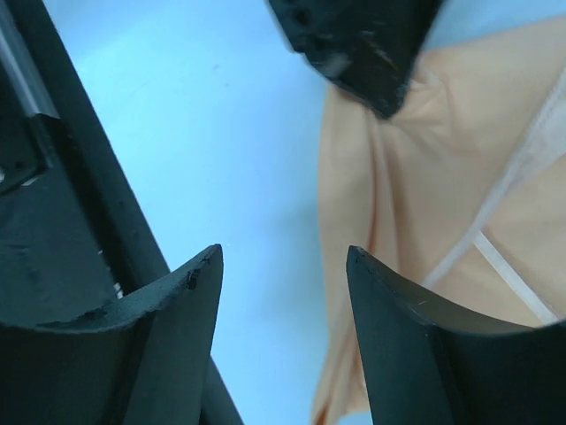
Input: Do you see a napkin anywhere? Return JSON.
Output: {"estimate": true}
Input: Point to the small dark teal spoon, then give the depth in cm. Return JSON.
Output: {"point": null, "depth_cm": null}
